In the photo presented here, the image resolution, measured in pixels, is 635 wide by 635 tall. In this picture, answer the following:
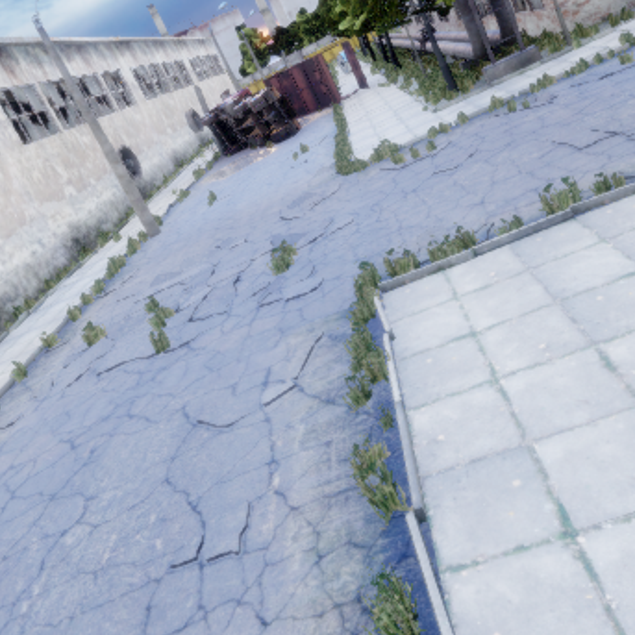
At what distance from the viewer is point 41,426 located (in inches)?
423

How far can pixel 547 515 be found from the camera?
4.90 meters

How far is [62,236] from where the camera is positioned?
24.3 meters

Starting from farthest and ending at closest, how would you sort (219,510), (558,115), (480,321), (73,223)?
1. (73,223)
2. (558,115)
3. (480,321)
4. (219,510)

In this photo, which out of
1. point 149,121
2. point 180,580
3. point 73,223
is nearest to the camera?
point 180,580

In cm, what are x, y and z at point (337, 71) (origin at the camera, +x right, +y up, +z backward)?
(214, 2683, -6084)

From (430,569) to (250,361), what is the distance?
5.05 metres

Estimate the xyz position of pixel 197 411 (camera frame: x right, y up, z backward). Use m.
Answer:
(-1.75, -1.27, -8.69)

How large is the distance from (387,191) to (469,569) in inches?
408

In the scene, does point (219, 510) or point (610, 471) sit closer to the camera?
point (610, 471)

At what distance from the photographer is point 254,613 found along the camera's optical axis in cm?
531

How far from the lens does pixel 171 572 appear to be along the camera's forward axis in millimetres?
6137

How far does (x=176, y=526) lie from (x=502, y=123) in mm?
12415

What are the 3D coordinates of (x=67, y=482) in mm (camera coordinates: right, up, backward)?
(-3534, -2228, -8584)

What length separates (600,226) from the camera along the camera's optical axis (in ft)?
26.9

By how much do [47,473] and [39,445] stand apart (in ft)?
3.85

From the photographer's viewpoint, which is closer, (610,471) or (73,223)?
(610,471)

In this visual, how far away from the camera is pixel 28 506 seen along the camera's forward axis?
8475 mm

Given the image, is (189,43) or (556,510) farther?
(189,43)

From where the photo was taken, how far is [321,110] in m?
34.6

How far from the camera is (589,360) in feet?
20.1

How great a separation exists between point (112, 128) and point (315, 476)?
31.4 metres

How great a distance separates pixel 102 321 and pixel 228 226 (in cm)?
506
